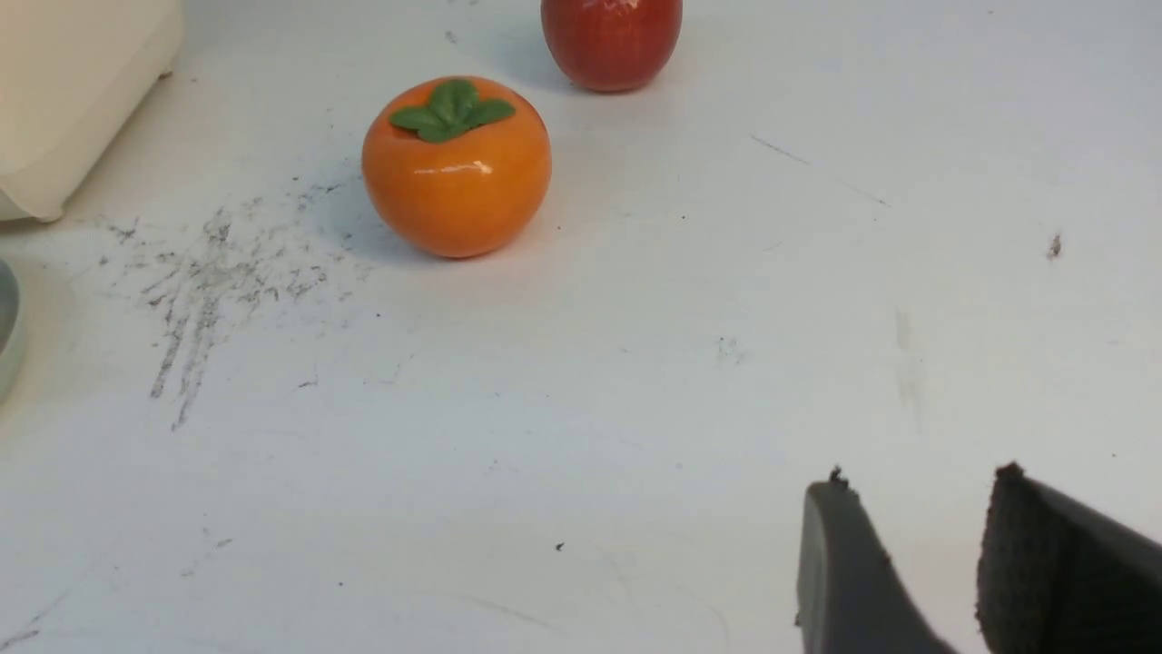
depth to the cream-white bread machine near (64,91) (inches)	15.9
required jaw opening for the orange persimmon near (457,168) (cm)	8.1
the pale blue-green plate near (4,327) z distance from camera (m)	0.350
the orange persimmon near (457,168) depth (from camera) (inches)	13.2
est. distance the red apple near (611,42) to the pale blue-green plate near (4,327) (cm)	31.6
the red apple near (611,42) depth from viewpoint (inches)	17.5
